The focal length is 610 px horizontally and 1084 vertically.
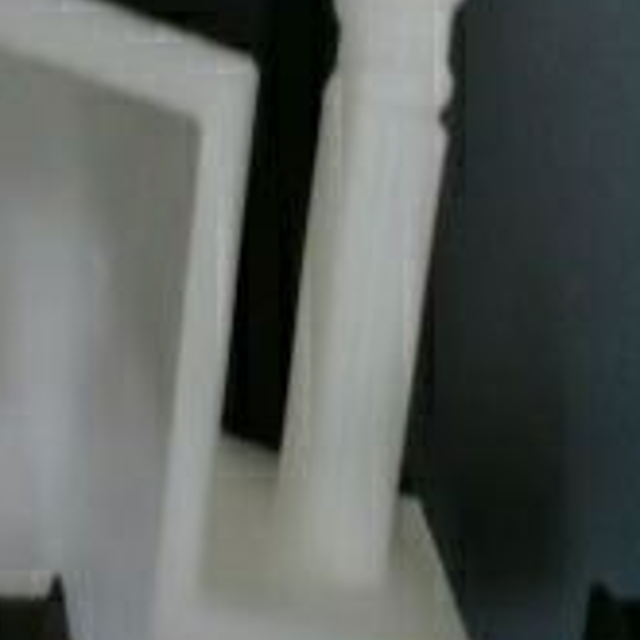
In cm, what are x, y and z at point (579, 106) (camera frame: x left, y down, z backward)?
(-3.7, -1.7, -9.0)

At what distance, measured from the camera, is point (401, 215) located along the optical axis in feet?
0.227

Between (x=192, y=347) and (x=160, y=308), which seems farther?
(x=160, y=308)

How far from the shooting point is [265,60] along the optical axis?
0.278 ft

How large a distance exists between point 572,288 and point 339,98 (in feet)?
0.142

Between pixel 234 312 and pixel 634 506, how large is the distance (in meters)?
0.063

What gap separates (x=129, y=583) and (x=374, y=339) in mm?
44

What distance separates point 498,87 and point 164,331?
5.1 cm

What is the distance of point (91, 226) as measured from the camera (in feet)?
0.269

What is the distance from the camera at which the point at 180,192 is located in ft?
0.271

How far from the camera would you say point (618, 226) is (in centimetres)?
9.2

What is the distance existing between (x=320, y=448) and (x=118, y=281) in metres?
0.032

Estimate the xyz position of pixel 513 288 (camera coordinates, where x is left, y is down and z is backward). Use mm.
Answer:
(-28, -3, -92)

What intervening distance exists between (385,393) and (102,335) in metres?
0.040

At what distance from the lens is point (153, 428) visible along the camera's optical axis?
8.6 centimetres

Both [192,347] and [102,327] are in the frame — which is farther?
[102,327]

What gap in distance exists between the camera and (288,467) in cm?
7.6

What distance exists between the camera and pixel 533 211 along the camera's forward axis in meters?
0.091

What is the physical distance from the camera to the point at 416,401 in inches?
3.64

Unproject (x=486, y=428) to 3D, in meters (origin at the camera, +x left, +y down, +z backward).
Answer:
(-0.025, 0.009, -0.094)

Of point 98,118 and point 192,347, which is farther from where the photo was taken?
point 98,118
